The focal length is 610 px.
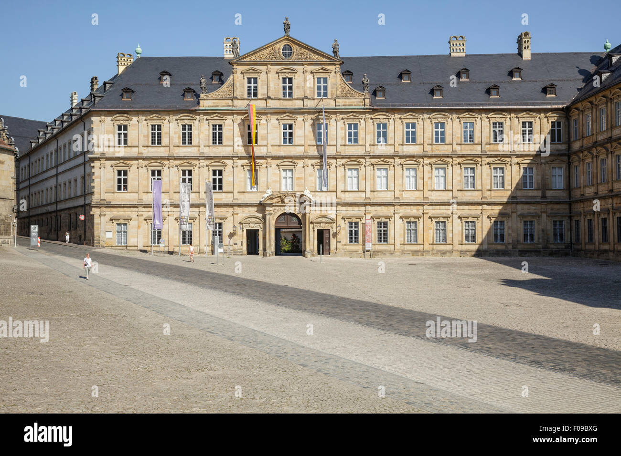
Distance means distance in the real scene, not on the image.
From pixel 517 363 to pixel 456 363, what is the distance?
120cm

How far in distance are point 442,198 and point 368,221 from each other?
7.01 metres

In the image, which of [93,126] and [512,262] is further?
[93,126]

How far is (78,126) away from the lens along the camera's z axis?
202ft

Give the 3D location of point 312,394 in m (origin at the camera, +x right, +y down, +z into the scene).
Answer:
(0.03, 2.56, 9.35)

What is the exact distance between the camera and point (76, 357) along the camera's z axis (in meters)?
11.9

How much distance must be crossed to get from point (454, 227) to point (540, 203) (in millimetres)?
7935

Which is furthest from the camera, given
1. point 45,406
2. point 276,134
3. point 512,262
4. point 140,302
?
point 276,134

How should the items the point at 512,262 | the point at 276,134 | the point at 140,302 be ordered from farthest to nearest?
the point at 276,134 → the point at 512,262 → the point at 140,302

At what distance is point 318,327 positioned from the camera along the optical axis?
53.9 ft

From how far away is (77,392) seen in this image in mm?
9297

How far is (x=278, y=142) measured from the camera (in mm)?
54281

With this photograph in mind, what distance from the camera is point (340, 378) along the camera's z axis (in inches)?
417

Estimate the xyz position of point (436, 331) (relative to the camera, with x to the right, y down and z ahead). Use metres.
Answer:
(3.29, 2.69, 15.86)

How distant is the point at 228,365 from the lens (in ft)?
37.7

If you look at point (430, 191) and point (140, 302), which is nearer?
point (140, 302)

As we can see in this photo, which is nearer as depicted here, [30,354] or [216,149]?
[30,354]

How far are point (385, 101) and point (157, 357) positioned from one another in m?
46.3

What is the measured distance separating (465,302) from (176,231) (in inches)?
1444

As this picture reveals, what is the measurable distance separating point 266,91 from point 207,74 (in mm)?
7793

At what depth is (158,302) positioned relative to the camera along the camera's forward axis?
2062cm

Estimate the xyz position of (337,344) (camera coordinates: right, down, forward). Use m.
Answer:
(0.63, 2.68, 13.97)

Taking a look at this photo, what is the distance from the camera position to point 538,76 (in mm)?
56688
